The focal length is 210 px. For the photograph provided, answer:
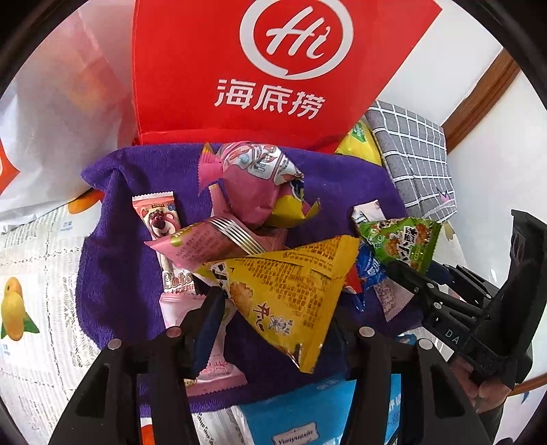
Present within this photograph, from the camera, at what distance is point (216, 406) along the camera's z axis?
9.4 cm

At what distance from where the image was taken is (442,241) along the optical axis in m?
0.321

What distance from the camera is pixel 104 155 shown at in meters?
0.134

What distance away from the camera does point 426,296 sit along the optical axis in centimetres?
12.5

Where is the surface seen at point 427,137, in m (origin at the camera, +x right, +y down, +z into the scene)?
(0.340, -0.216, 0.319)

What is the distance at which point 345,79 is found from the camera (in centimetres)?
13.6

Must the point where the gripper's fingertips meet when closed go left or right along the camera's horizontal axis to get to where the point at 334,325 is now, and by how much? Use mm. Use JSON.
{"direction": "right", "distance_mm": 28}

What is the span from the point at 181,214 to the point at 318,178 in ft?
0.517

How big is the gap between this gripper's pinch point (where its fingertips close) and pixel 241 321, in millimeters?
41

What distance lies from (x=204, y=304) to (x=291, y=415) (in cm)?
8.0

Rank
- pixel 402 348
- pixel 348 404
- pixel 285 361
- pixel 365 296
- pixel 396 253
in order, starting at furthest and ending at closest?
pixel 365 296, pixel 396 253, pixel 285 361, pixel 348 404, pixel 402 348

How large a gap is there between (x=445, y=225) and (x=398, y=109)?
10.98 inches

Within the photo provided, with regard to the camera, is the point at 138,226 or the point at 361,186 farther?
the point at 361,186

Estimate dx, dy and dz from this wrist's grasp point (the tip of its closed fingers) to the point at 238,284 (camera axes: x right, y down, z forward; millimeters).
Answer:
(-16, -11, -25)

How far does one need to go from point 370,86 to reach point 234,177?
0.531ft

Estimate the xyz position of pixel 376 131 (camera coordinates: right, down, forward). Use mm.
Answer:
(157, -157, 252)

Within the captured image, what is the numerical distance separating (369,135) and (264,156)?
0.757 ft

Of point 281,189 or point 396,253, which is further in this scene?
point 396,253

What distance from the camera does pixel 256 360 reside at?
13.8 centimetres

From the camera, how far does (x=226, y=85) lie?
12.7 centimetres

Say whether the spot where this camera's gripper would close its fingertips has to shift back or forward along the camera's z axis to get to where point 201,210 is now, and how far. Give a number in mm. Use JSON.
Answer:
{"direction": "forward", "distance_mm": 49}

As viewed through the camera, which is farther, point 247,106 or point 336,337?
point 247,106

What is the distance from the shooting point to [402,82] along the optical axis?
0.259 m

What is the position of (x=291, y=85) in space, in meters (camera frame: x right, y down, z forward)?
(0.017, -0.124, 0.137)

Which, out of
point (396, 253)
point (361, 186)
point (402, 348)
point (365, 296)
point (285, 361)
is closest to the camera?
point (402, 348)

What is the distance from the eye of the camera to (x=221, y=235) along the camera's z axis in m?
0.120

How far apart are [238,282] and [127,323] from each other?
3.32 inches
